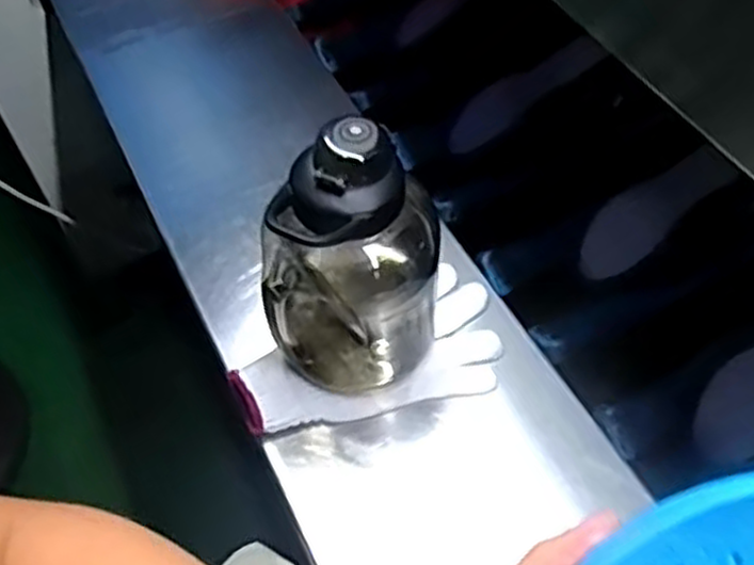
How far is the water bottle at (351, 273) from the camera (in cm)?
58.2
